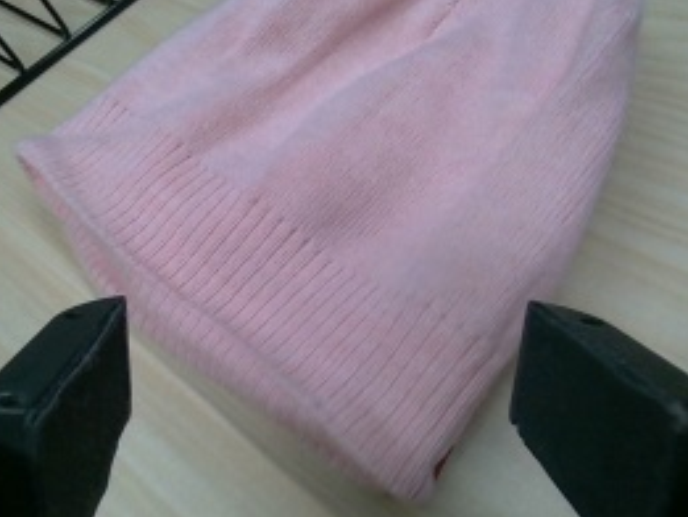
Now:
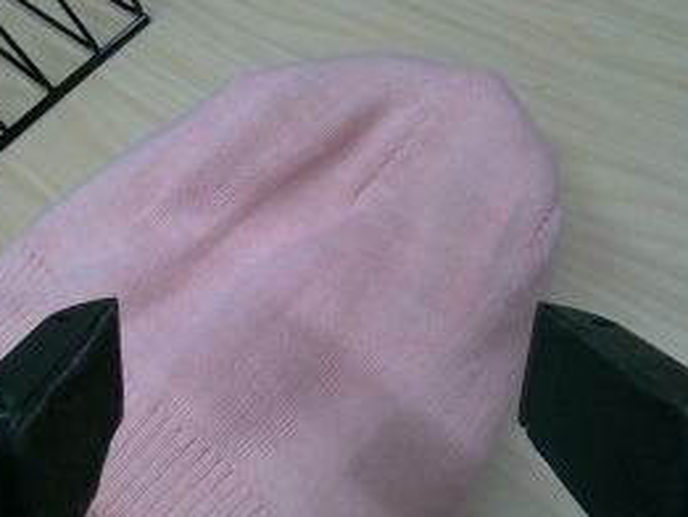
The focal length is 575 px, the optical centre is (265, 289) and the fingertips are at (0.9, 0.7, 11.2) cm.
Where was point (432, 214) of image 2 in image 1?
[506, 37]
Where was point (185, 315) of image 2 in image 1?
[273, 137]
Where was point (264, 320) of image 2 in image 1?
[361, 118]
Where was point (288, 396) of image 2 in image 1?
[385, 186]
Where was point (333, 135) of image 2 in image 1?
out of view
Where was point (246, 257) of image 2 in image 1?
[325, 91]
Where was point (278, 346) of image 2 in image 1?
[374, 140]
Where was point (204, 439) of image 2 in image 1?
[305, 228]
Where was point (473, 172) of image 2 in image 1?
[541, 1]
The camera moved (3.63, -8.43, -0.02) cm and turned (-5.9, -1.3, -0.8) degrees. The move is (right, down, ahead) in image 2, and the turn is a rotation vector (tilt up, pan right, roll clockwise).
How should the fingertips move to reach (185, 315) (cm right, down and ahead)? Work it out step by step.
In image 1: (273, 137)
Lens distortion: small
With the camera's turn undone = (273, 137) rotated by (5.9, 1.3, 0.8) degrees = (289, 72)
Parallax in y = 72 - 315 = -243 px
Pixels from centre = 72 - 289 = -217 px
Depth = (focal length * move down - pixels from centre * move ahead) / parallax = (575 * (-8.43) - (-217) * (-0.02)) / (-243) = (-4847.25 - 4.34) / (-243) = -4851.59 / (-243) = 20.0 cm
Right of the camera = (x - centre x) * depth / focal length = (185 - 265) * 20.0 / 575 = -2.8 cm
Down from the camera = (y - centre y) * depth / focal length = (315 - 289) * 20.0 / 575 = 0.9 cm
From the fingertips = (right, down, depth) - fingertips = (-2.8, 0.9, 20.0) - (0.9, 0.7, 11.2) = (-3.7, 0.2, 8.8) cm
Between the fingers? no
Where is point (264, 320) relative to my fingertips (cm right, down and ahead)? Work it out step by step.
In image 1: (361, 118)
Lens distortion: small
With the camera's turn undone = (361, 118) rotated by (5.9, 1.3, 0.8) degrees = (381, 52)
Parallax in y = 52 - 320 = -268 px
Pixels from centre = 52 - 289 = -237 px
Depth = (focal length * move down - pixels from centre * move ahead) / parallax = (575 * (-8.43) - (-237) * (-0.02)) / (-268) = (-4847.25 - 4.74) / (-268) = -4851.99 / (-268) = 18.1 cm
Right of the camera = (x - centre x) * depth / focal length = (264 - 265) * 18.1 / 575 = 0.0 cm
Down from the camera = (y - centre y) * depth / focal length = (320 - 289) * 18.1 / 575 = 1.0 cm
From the fingertips = (right, down, depth) - fingertips = (0.0, 1.0, 18.1) - (0.9, 0.7, 11.2) = (-0.9, 0.3, 6.9) cm
Between the fingers? no
